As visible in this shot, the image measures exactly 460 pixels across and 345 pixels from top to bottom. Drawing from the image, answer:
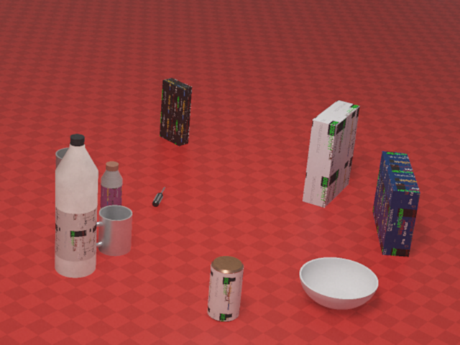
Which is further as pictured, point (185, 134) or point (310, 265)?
point (185, 134)

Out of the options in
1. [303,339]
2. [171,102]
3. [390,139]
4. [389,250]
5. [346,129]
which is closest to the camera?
[303,339]

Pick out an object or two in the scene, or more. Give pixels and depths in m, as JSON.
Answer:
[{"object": "box", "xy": [330, 153], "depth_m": 2.425}, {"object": "can", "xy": [225, 288], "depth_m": 1.945}]

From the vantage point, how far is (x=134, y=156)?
2.682 meters

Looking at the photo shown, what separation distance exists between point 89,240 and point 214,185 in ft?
1.851

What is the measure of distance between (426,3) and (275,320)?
9.149ft

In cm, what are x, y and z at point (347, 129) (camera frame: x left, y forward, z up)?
(-30.0, 248.5, 11.1)

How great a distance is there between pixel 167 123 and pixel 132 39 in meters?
0.938

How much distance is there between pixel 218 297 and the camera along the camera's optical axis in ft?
6.418

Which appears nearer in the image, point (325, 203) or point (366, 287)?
point (366, 287)

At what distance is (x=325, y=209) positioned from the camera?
248.1 centimetres

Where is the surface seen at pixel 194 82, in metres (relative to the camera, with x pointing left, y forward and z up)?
(0.119, 3.258, 0.302)

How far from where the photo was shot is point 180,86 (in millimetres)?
2709

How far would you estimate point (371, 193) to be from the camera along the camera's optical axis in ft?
8.487

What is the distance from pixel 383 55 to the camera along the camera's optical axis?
369.1cm

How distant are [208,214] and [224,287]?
480 millimetres

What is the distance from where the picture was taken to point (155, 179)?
2.561m

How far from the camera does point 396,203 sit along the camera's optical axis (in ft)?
7.319
